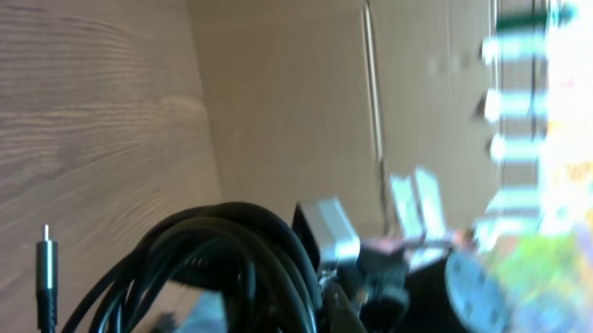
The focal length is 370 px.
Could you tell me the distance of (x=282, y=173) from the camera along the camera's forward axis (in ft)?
3.26

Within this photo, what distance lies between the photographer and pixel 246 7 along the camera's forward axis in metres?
0.92

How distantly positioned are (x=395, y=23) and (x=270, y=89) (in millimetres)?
346

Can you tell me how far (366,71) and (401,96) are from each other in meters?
0.11

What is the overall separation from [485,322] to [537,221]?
890mm

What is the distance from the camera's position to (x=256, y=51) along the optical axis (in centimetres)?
93.4

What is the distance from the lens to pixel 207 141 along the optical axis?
37.64 inches

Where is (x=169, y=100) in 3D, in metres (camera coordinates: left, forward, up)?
(0.258, 0.774, 0.134)

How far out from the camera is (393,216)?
0.98 meters

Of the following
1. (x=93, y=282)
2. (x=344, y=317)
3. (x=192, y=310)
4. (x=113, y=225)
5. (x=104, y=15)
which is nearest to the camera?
(x=344, y=317)

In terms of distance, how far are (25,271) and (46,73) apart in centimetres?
23.1

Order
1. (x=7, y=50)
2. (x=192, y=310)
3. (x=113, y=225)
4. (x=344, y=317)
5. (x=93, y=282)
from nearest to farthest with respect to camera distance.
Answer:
(x=344, y=317)
(x=7, y=50)
(x=93, y=282)
(x=113, y=225)
(x=192, y=310)

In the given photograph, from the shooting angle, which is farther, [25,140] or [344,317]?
[25,140]

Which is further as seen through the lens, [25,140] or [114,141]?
[114,141]

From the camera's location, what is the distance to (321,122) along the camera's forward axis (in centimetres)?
95.2

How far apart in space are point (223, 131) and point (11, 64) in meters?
0.59

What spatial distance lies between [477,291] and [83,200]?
0.48 metres

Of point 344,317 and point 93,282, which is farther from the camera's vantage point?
point 93,282

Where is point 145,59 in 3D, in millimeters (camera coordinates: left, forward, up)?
(277, 699, 197)

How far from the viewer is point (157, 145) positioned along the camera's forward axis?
27.76 inches

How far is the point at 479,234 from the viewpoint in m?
0.97

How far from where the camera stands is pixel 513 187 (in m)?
0.93

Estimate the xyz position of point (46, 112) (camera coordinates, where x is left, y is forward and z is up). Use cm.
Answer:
(29.6, 45.2, 6.4)
